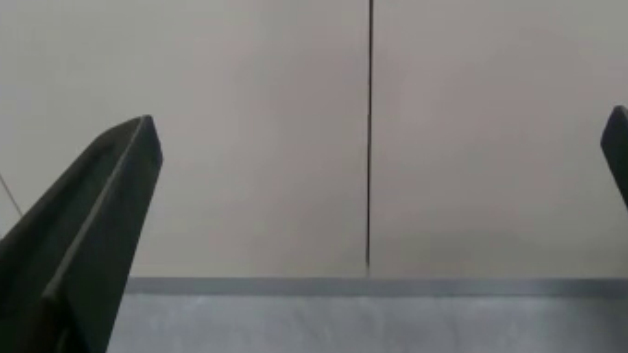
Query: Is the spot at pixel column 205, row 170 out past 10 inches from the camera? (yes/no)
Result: Yes
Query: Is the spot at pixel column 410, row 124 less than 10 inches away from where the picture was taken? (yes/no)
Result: No
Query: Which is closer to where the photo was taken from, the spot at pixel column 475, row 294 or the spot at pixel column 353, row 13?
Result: The spot at pixel column 353, row 13
